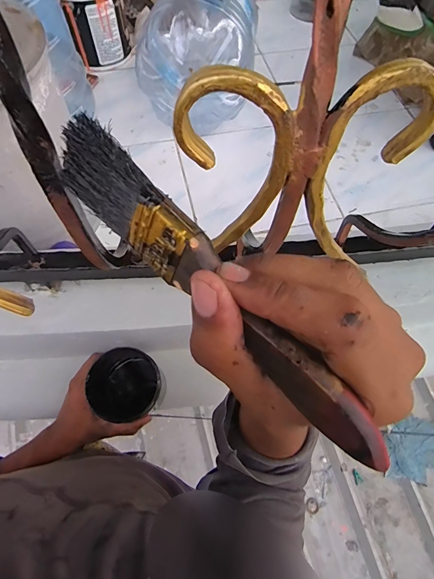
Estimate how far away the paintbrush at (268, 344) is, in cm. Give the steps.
Edges: (62, 134), (388, 460)
True size parallel to the image plane ≈ 17.7 cm
Apparent size = √((388 - 62)² + (460 - 134)²) = 461 px
Focal length ≈ 330 px
Depth = focal length · true size / apparent size = 330 · 17.7 / 461 = 12.7 cm
